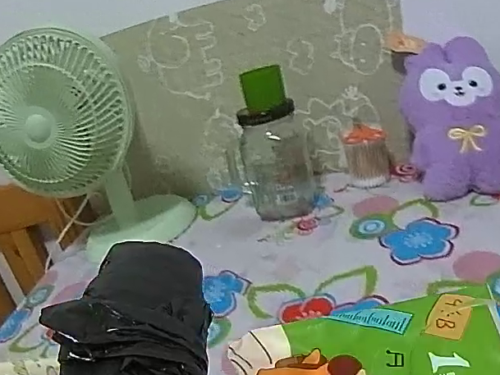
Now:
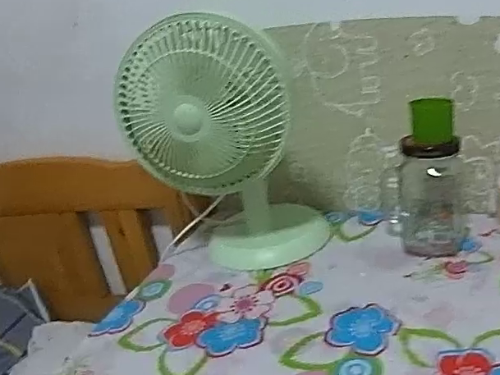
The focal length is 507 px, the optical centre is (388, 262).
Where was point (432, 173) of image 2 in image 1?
[271, 138]
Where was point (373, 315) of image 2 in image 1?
[225, 280]
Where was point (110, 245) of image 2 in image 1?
[10, 268]
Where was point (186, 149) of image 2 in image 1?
[41, 157]
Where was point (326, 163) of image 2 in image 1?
[185, 150]
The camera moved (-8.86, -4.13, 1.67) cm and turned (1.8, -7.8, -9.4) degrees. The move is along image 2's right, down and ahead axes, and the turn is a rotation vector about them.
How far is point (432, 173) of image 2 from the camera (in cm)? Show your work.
Same point in image 1: (271, 138)
Lens distortion: too large to triangulate
Estimated depth ≈ 58.1 cm
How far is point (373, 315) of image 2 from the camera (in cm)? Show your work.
Same point in image 1: (225, 280)
Lens distortion: too large to triangulate
Estimated depth ≈ 52.7 cm
